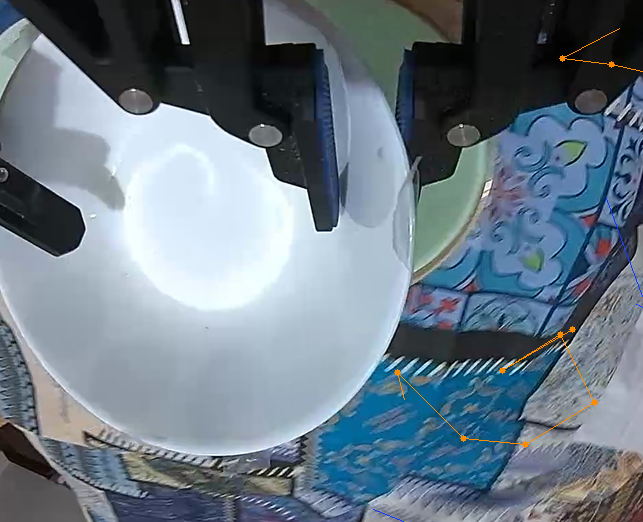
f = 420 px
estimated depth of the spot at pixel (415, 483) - 0.458 meters
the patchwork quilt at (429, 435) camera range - 0.315 meters
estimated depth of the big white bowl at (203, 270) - 0.155 meters
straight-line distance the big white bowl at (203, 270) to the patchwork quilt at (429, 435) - 0.249 meters
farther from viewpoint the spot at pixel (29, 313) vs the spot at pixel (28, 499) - the spot at pixel (28, 499)
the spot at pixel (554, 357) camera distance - 0.325 meters
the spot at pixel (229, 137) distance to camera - 0.140 meters
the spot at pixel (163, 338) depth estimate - 0.153 meters
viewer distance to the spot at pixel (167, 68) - 0.070 meters
